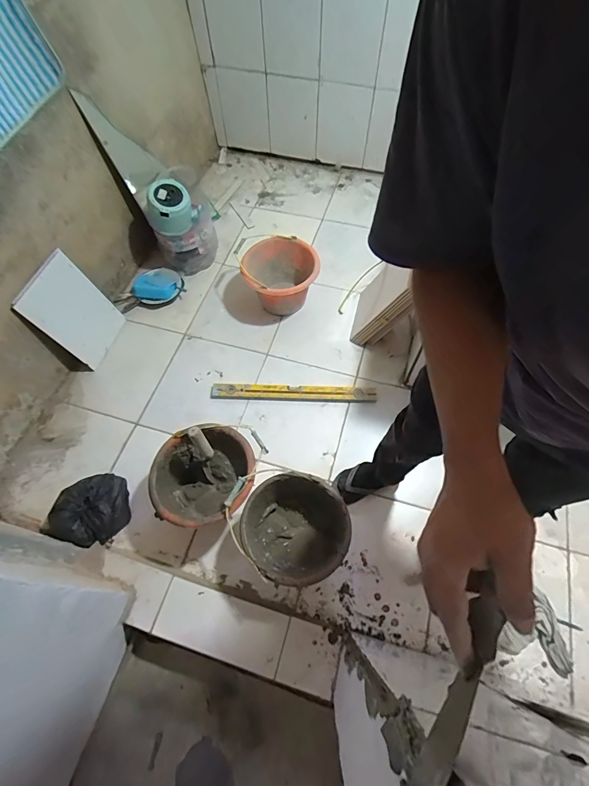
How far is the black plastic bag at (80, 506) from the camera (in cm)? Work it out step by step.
Opposite edges: (46, 516), (131, 516)
Real span ~ 25.1 cm
Span in pixels = 131 - 46 = 85 px
Focal length ~ 370 px
Depth = focal length * real span / span in pixels = 370 * 25.1 / 85 = 109.3 cm
